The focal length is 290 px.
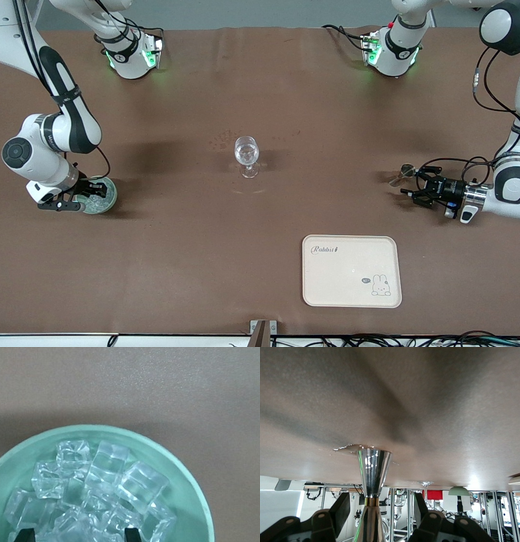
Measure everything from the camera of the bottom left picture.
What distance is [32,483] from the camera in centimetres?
17.2

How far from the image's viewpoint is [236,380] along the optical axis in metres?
0.200

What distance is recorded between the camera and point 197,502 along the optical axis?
15.6 centimetres

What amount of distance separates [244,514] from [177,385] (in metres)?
0.103

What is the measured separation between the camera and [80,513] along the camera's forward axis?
17.5cm

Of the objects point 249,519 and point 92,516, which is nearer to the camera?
point 92,516

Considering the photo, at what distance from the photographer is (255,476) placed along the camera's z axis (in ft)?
0.694

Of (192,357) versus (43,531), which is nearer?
(43,531)

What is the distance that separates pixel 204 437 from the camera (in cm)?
20.4

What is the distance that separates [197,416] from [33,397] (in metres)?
0.111

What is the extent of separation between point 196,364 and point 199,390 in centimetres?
1.7

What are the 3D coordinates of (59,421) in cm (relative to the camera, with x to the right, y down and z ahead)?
(-4.8, -1.6, 19.2)

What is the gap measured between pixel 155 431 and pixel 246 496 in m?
0.080

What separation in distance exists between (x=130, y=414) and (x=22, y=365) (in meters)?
0.079

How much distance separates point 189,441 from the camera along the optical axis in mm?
203

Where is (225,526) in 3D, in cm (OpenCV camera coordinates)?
(6.7, 5.8, 21.5)

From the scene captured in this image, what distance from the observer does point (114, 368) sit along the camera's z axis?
190mm

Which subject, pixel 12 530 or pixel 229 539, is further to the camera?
pixel 229 539

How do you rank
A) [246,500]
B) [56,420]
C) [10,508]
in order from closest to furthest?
1. [10,508]
2. [56,420]
3. [246,500]

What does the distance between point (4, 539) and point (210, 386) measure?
6.54 inches

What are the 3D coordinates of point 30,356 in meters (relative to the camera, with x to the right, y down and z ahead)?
(-0.066, -0.058, 0.183)

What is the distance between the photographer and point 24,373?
0.185 metres

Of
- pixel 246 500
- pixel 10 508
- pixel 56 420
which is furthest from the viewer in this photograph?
pixel 246 500
